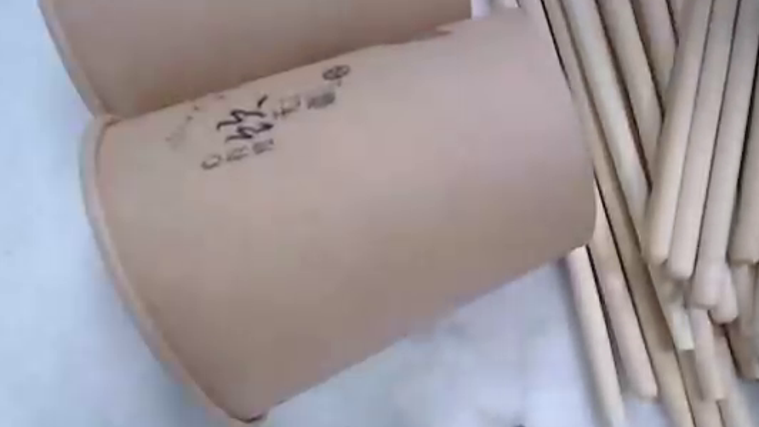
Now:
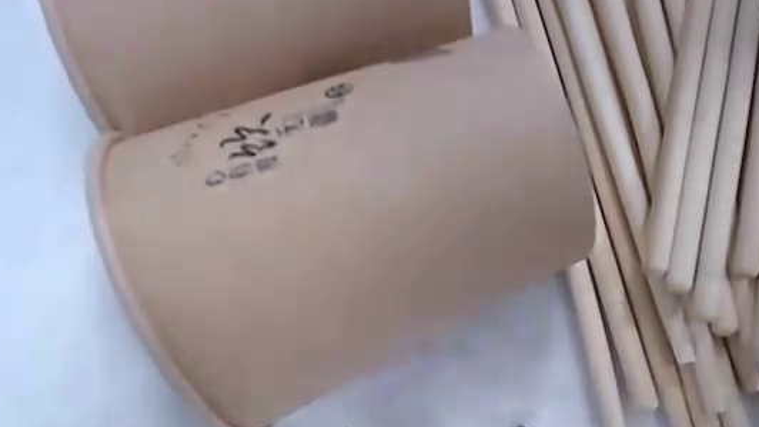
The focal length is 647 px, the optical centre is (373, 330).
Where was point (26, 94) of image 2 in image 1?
[16, 77]
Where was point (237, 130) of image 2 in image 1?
[233, 113]
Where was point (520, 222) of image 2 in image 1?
[520, 207]
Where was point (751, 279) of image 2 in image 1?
[751, 266]
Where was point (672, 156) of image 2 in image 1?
[673, 141]
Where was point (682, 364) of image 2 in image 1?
[681, 351]
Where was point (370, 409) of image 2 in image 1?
[367, 396]
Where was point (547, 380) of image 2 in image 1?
[545, 367]
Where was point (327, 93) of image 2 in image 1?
[325, 75]
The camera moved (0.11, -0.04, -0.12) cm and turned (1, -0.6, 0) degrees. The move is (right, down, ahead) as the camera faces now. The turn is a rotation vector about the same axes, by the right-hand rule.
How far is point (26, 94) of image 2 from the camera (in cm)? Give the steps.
Same point in image 1: (16, 77)
Lens distortion: small
With the camera's turn undone = (16, 77) rotated by (-1, 0.6, 0) degrees = (27, 91)
Parallax in y = 91 - 94 = -3 px, too small to triangulate
Depth ~ 19.1 cm
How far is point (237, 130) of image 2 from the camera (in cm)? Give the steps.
Same point in image 1: (233, 113)
Lens distortion: small
With the camera's turn undone = (233, 113) rotated by (-1, 0.6, 0) degrees = (241, 126)
Parallax in x = 241 - 237 = 4 px, too small to triangulate
Depth ~ 11.1 cm
